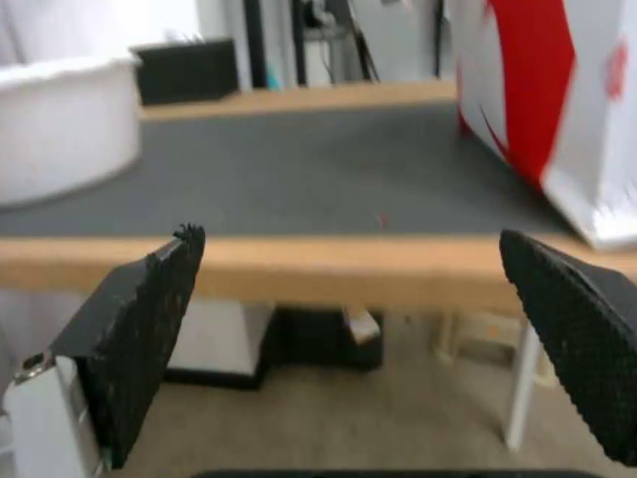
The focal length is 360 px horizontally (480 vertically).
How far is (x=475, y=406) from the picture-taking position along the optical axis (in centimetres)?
109.5

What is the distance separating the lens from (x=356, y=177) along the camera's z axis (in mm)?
360

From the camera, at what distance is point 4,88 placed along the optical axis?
12.54 inches

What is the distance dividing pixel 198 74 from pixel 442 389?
39.34 inches

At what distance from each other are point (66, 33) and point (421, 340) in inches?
51.65

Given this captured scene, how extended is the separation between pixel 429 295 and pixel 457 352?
1139 mm

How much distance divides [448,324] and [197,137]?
99.9 centimetres

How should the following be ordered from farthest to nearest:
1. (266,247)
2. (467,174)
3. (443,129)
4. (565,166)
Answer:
1. (443,129)
2. (467,174)
3. (266,247)
4. (565,166)

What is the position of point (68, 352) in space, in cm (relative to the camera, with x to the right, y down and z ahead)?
(-5.1, 1.7, 7.3)

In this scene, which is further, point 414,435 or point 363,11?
point 363,11

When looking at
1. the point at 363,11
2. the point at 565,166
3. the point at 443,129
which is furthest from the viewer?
the point at 363,11

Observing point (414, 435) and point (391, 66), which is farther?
point (391, 66)

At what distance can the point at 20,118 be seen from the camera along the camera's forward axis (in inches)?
13.28

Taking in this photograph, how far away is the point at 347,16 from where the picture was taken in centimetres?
253.8

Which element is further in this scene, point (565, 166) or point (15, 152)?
point (15, 152)

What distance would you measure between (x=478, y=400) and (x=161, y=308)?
3.966 ft

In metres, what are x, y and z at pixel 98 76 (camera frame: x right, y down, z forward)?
(-0.227, -0.127, 0.372)

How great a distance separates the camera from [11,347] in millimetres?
1358

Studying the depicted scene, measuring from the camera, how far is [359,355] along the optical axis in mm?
1219

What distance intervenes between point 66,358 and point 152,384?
2.5 cm

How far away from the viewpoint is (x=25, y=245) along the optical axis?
325 millimetres

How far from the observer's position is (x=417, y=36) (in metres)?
2.772

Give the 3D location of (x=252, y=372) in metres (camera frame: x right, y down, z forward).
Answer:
(-0.222, 0.339, 1.217)
